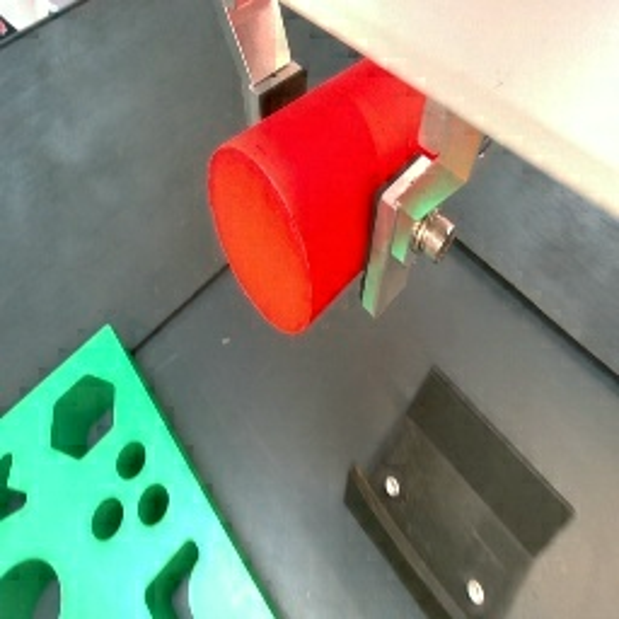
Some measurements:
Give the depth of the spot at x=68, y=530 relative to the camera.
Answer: 10.1 inches or so.
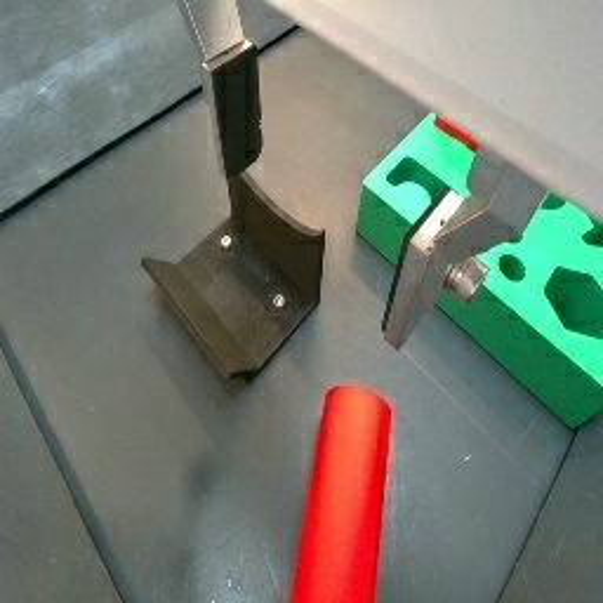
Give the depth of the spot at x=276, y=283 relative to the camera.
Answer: 13.6 inches or so.
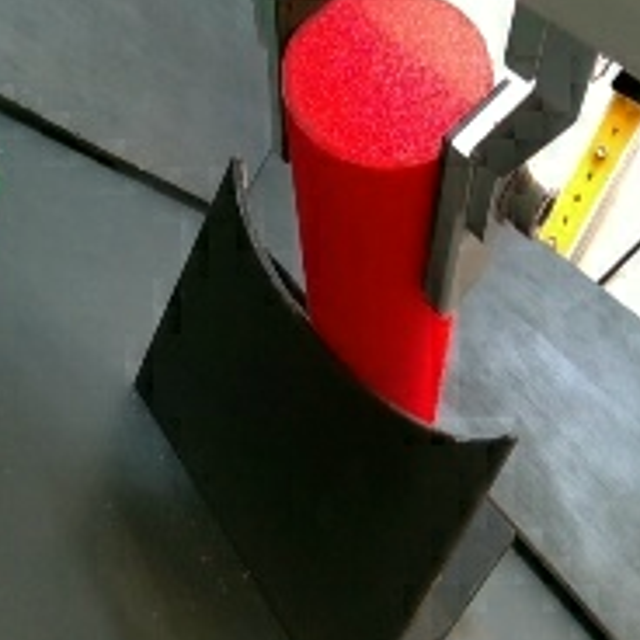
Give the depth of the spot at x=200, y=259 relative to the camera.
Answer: 7.7 inches or so.
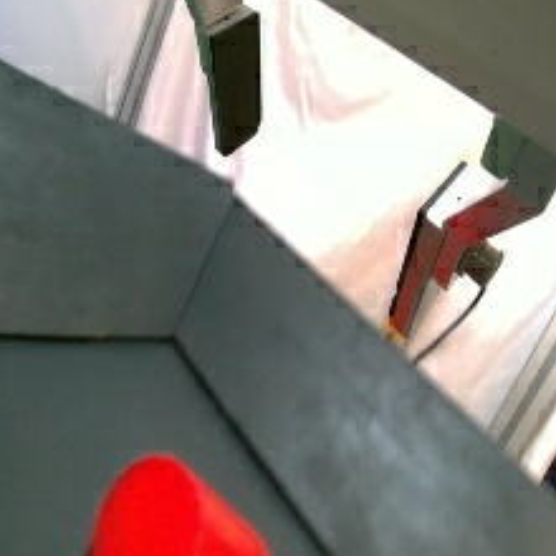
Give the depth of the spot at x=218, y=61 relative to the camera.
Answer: 5.4 inches or so.
